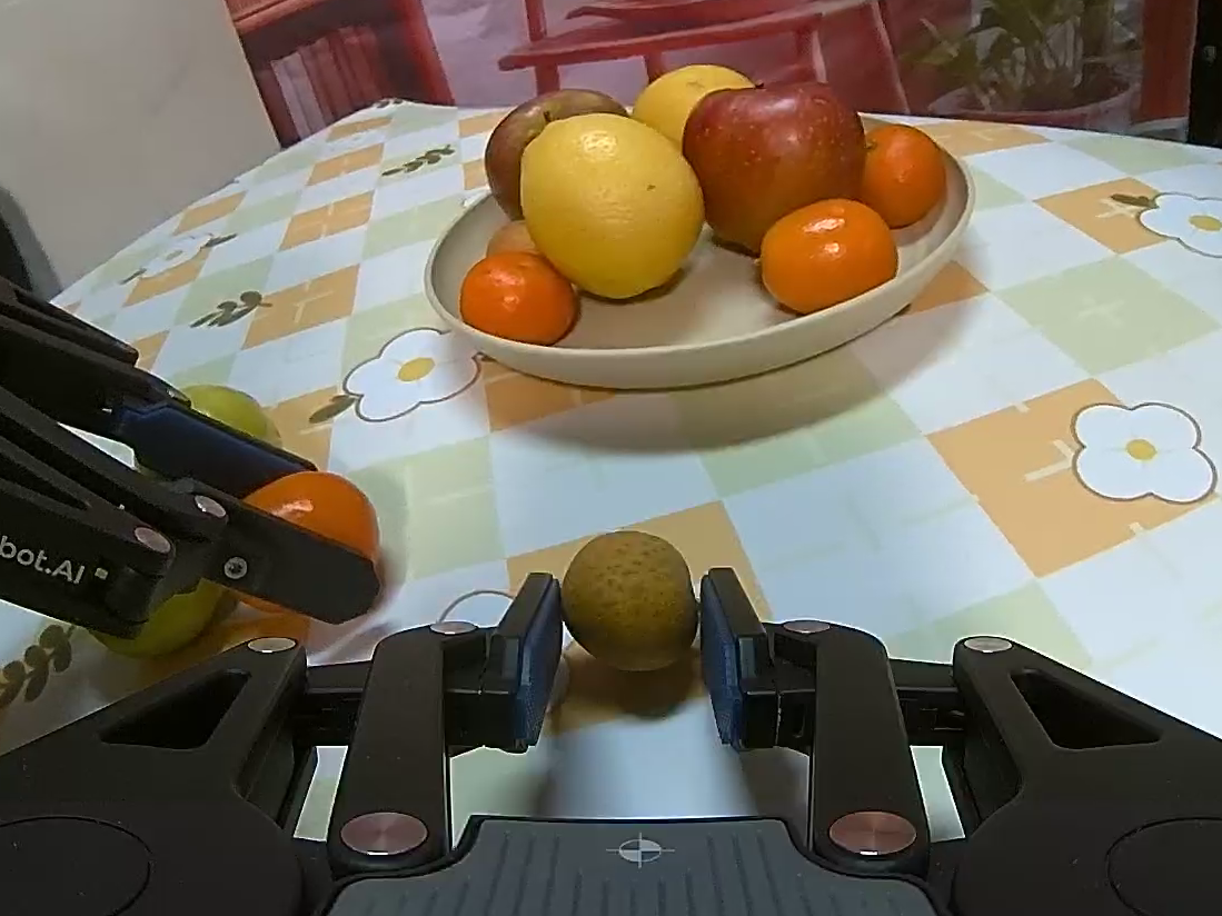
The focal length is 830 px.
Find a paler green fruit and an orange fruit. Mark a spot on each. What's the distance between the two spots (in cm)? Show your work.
Paler green fruit: at (627, 584), depth: about 14.1 cm
Orange fruit: at (825, 254), depth: about 23.4 cm
Offset across the image: about 9.3 cm
Depth offset = 23.4 - 14.1 = 9.3 cm
Total distance = sqrt(offset across the image^2 + depth offset^2) = sqrt(9.3^2 + 9.3^2) = 13.2 cm
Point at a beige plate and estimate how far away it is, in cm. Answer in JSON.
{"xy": [683, 318], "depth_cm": 26.8}
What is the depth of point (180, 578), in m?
0.136
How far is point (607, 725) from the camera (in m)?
0.158
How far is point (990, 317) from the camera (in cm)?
23.9
